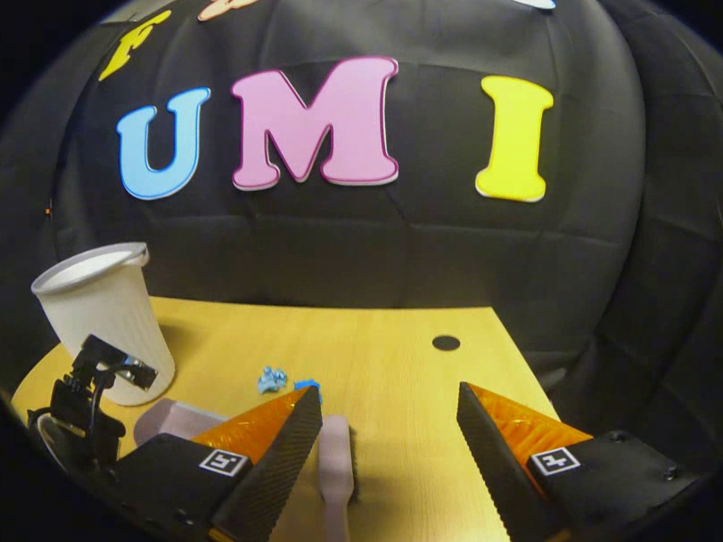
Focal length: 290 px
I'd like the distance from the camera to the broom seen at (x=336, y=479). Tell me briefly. 7.7 inches.
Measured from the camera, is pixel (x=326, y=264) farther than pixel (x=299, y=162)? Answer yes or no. yes
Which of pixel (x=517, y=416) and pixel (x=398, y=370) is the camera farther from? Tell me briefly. Farther: pixel (x=398, y=370)
